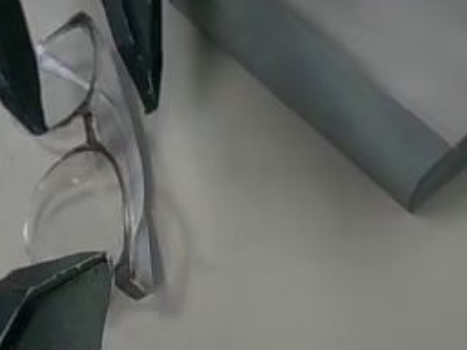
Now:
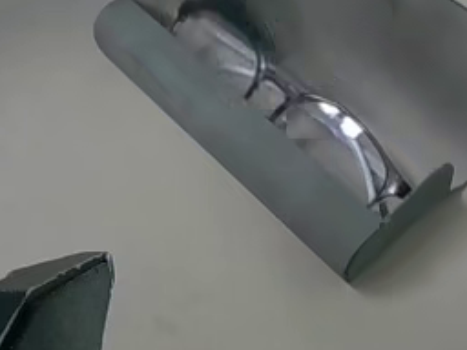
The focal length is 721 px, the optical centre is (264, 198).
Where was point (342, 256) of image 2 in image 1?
[406, 186]
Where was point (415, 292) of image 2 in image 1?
out of view
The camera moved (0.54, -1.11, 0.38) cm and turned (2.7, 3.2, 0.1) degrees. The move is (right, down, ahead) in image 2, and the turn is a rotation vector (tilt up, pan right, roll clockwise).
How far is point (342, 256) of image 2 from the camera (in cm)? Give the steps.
In image 1: (406, 186)
Lens distortion: small
Corrected for the turn = (406, 186) rotated by (-2.7, -3.2, -0.1) degrees = (365, 220)
Shift in y = 220 - 256 = -36 px
Pixels from centre = 220 - 198 = 22 px
Depth = (focal length * move down - pixels from centre * move ahead) / shift = (721 * (-1.11) - 22 * 0.38) / (-36) = (-800.31 - 8.36) / (-36) = -808.67 / (-36) = 22.5 cm
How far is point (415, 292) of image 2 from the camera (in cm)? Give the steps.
In image 1: out of view, so can't triangulate
Estimated depth ~ 24.0 cm
